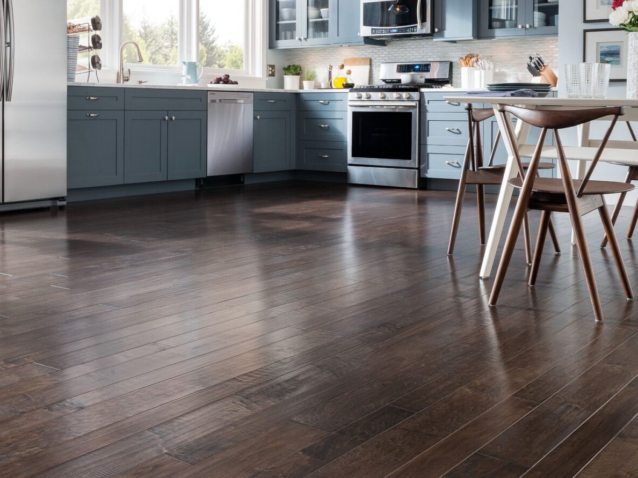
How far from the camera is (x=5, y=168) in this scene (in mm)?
5313

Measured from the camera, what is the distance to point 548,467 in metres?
1.65

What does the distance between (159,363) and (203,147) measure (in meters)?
4.97

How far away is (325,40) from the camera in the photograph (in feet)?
26.8

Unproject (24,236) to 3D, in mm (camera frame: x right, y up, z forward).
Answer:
(-1561, 14, 4505)

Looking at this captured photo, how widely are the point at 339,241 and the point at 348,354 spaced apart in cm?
205

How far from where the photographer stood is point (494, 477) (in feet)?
5.24

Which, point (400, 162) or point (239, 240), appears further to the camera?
point (400, 162)

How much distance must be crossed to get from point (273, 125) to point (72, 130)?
2.30 meters

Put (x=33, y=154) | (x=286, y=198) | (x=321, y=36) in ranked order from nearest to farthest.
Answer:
(x=33, y=154), (x=286, y=198), (x=321, y=36)

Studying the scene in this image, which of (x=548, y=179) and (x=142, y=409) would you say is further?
(x=548, y=179)

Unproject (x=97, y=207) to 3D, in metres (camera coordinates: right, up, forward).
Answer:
(-1.54, 0.22, 5.88)

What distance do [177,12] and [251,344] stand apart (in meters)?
5.76

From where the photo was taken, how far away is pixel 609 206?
5.93 meters

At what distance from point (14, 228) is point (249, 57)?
4.22m

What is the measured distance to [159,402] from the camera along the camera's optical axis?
1.99 m

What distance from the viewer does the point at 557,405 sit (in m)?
1.99

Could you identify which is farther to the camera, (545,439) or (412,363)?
(412,363)

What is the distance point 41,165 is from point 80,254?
5.88ft

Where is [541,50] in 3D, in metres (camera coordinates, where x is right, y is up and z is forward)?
(1.89, 1.60, 7.22)

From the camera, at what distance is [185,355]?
2.37m

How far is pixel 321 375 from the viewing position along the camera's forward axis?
86.8 inches

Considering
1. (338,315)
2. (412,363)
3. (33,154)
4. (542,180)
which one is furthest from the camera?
(33,154)
